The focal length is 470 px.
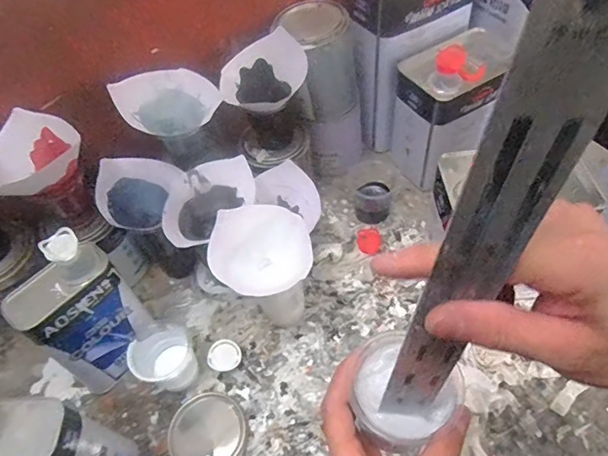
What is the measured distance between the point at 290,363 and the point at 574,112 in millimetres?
537

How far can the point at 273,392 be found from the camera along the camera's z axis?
603 millimetres

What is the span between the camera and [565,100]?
133mm

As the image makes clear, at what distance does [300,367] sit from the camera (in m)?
0.615

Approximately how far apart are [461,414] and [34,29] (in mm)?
579

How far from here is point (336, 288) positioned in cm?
68.1

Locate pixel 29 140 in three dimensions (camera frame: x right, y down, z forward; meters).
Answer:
(-0.338, -0.108, 0.585)

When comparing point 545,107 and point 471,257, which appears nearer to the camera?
point 545,107

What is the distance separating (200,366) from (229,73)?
15.57 inches

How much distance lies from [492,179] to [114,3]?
55.9cm

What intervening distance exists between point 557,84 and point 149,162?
1.921 ft

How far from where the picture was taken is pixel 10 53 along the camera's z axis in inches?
21.12

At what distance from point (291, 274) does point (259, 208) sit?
0.086 metres

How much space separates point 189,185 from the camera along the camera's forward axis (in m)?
0.603

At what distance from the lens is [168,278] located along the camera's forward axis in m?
0.727

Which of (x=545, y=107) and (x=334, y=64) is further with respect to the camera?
(x=334, y=64)

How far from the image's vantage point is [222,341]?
2.081 ft

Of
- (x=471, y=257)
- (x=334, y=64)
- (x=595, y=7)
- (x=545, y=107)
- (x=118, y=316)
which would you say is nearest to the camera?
(x=595, y=7)

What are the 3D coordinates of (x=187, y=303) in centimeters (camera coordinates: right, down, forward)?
(-17.1, 11.0, 69.4)

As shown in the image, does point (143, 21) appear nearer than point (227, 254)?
No

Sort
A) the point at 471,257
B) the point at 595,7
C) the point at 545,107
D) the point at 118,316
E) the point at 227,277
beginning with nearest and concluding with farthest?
the point at 595,7, the point at 545,107, the point at 471,257, the point at 227,277, the point at 118,316

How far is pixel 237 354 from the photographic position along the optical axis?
630 mm

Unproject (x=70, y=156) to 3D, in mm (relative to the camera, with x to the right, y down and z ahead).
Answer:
(-275, -84, 558)
